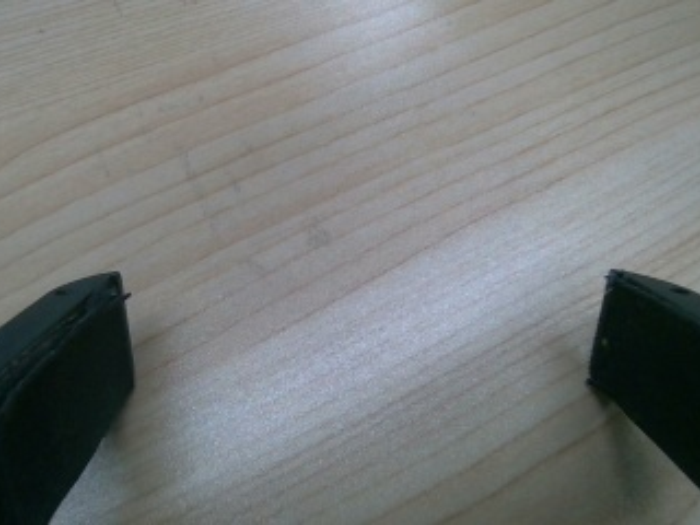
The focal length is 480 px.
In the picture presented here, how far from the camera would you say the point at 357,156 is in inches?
4.80

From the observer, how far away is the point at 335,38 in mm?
141

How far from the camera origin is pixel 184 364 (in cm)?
9.6

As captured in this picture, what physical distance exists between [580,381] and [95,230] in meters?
0.112

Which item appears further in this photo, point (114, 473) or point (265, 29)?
point (265, 29)

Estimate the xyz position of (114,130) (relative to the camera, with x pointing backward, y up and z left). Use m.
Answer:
(-0.121, 0.035, 0.063)

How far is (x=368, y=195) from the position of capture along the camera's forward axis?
11.7 cm

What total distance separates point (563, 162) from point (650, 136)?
26mm

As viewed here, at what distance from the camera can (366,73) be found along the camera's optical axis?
13.5 centimetres

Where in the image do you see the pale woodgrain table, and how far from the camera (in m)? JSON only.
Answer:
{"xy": [340, 165], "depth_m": 0.120}

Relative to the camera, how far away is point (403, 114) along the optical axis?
12.9 cm

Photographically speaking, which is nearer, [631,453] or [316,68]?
[631,453]

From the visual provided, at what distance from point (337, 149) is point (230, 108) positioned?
32mm

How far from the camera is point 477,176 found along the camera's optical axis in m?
0.121

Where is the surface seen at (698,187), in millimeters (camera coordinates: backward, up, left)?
(-124, 19, -85)

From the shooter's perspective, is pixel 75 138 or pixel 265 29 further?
pixel 265 29

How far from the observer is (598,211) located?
0.119 m

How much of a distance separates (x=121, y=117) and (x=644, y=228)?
0.134 meters
